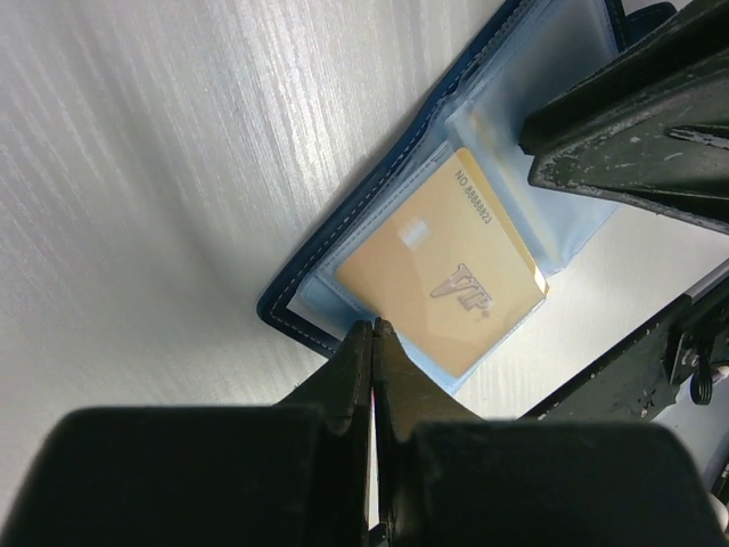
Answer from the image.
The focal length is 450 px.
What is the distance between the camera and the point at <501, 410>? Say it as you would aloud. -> Twenty-three centimetres.
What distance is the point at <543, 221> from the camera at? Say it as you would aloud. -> Seventeen centimetres.
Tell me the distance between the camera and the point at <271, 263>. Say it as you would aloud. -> Thirteen centimetres.
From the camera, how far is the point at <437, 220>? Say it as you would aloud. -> Fourteen centimetres.
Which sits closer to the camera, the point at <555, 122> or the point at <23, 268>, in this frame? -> The point at <23, 268>.
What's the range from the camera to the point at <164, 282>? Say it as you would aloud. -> Eleven centimetres.
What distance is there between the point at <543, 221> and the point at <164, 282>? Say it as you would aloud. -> Thirteen centimetres.
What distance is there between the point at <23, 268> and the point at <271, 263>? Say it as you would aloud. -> Six centimetres.
